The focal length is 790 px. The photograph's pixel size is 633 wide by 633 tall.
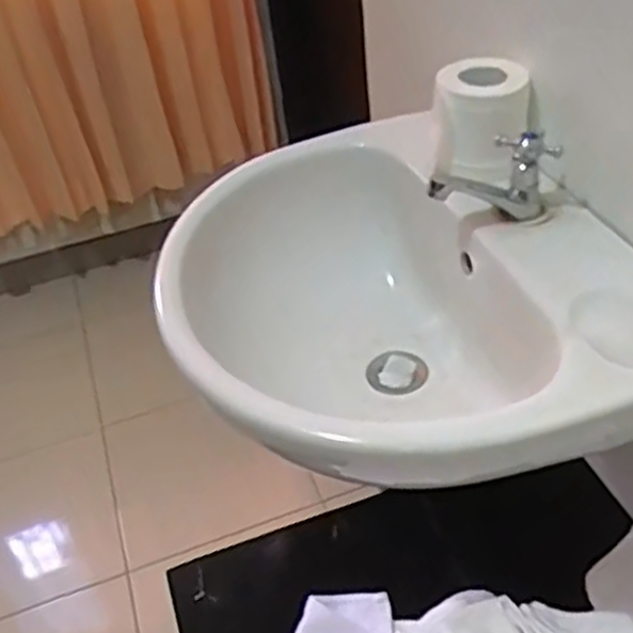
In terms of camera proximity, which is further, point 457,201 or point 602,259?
point 457,201

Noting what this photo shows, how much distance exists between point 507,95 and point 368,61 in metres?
0.523

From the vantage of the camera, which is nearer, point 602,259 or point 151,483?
point 602,259

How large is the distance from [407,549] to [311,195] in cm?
41.8

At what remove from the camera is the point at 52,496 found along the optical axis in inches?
76.78

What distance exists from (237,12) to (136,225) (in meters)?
0.604

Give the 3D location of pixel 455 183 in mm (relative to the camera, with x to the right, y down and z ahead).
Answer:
(126, -122, 715)

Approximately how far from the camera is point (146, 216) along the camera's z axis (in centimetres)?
206.8

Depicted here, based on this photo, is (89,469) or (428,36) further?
(89,469)

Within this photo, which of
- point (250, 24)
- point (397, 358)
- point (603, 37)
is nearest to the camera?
point (603, 37)

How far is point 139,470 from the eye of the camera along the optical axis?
2027mm

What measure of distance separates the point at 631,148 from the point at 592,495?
0.400 m

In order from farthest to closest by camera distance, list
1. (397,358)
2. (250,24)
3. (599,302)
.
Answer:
(250,24) > (397,358) > (599,302)

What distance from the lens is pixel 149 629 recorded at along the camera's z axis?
150.8 cm

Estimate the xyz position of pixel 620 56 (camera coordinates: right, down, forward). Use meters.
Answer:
(0.294, -0.252, 0.752)

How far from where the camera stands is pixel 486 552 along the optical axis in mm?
919

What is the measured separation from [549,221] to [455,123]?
0.136 m

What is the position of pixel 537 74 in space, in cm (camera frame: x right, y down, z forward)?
(21.6, -23.7, 76.5)

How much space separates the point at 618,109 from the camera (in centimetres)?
76.7

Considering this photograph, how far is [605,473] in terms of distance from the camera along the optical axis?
2.852 feet

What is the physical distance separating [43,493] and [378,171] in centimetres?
140.5

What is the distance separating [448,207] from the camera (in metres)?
0.780

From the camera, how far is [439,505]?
2.988 feet
